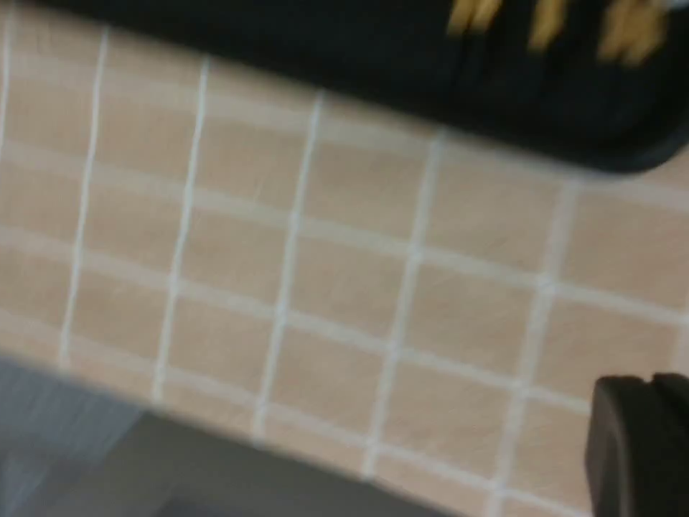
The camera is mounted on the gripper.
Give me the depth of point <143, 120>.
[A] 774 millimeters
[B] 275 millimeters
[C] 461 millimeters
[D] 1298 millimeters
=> B
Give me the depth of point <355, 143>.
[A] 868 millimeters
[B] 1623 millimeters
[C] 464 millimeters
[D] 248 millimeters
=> D
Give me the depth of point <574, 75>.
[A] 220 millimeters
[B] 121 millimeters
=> A
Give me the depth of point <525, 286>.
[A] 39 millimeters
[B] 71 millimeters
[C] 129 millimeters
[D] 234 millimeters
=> D
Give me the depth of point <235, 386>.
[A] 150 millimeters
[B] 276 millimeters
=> B
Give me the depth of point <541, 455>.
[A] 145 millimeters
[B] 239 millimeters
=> B
